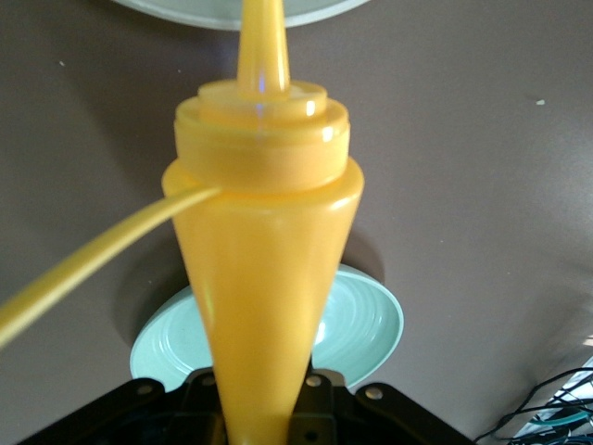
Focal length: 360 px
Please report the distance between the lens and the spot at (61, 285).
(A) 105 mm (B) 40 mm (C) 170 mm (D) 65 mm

D

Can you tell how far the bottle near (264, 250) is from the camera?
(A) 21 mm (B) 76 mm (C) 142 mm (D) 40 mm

B

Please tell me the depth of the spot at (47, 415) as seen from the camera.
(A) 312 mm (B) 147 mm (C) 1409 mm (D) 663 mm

A

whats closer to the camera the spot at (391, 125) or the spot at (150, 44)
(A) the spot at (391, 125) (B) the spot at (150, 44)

B

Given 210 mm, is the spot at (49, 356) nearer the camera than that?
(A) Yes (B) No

B

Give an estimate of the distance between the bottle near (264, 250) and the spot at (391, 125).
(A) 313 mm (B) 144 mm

B

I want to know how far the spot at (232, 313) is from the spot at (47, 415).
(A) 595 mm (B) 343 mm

B

